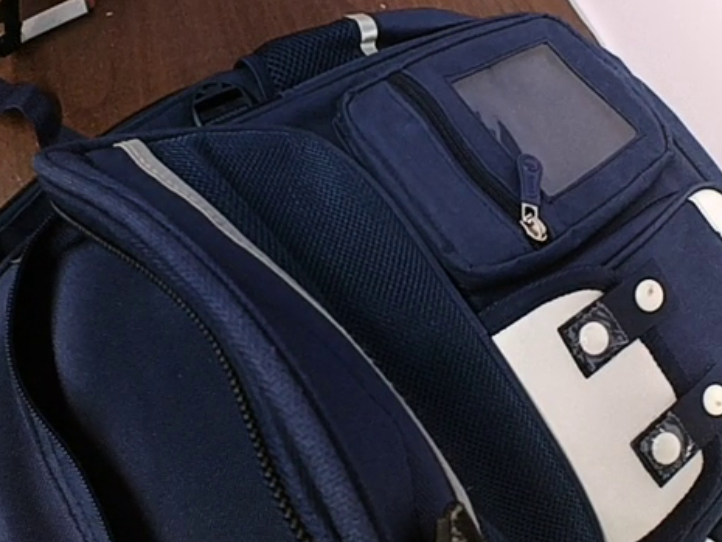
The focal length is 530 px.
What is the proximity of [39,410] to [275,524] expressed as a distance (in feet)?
0.289

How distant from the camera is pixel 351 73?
0.243 meters

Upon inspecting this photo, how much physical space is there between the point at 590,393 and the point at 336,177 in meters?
0.134

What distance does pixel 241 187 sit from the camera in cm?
19.6

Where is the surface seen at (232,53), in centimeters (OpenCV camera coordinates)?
(-8.4, -13.8, 31.3)

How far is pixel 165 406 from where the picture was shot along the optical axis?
0.557 feet

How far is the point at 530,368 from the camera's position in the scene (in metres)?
0.192

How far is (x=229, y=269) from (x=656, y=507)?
0.617 ft

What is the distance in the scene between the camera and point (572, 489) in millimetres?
168

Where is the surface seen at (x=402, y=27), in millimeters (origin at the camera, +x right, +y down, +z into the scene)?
(23, -140, 280)

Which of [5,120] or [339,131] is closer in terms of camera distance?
[339,131]

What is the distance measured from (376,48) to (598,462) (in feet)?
0.787

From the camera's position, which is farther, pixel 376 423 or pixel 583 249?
pixel 583 249

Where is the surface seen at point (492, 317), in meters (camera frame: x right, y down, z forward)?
(0.051, 0.018, 0.200)

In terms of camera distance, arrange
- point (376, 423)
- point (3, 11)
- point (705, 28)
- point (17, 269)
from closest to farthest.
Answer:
point (376, 423), point (17, 269), point (3, 11), point (705, 28)

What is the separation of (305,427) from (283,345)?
0.015 metres

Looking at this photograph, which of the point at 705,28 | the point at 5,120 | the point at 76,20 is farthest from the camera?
the point at 705,28

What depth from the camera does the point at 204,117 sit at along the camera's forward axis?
241mm

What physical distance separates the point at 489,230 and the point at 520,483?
0.103 m

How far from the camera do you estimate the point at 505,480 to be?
6.71 inches

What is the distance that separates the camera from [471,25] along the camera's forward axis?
0.910ft

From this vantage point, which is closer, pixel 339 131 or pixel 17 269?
pixel 17 269

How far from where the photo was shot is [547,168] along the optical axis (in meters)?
0.234
